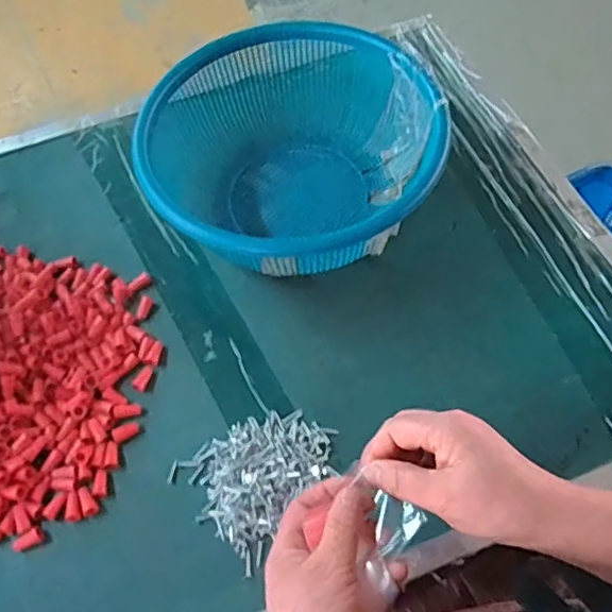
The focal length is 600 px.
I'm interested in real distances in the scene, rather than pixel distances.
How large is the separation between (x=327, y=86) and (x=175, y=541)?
1.602 feet

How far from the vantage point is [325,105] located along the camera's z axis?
0.680 metres

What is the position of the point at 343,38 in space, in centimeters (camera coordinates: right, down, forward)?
(3.9, -27.5, 63.0)

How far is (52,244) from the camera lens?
0.644 meters

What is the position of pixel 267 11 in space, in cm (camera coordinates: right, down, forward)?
(-13.4, -101.6, 211.0)

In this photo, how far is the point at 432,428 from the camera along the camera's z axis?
0.373m

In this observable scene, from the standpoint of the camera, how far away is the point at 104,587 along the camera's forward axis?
0.469 metres

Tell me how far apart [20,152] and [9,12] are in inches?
72.38

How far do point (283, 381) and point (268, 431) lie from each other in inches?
2.01

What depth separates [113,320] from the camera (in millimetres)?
577

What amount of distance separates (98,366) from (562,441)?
0.418 metres

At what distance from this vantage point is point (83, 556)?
1.578 ft

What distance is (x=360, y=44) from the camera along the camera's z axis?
24.58 inches

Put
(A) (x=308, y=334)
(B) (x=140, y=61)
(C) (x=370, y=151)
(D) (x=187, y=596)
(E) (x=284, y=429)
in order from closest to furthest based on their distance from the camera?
(D) (x=187, y=596), (E) (x=284, y=429), (A) (x=308, y=334), (C) (x=370, y=151), (B) (x=140, y=61)

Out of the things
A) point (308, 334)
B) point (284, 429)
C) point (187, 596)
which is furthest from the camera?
point (308, 334)

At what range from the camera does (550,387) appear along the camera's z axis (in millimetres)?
532

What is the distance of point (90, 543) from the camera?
485 mm

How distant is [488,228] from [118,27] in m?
1.943

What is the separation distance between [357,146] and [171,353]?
30.8 cm

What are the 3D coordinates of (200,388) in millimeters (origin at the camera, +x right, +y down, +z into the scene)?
(-97, 76, 552)

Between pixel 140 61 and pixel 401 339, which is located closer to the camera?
pixel 401 339

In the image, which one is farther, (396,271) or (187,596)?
(396,271)
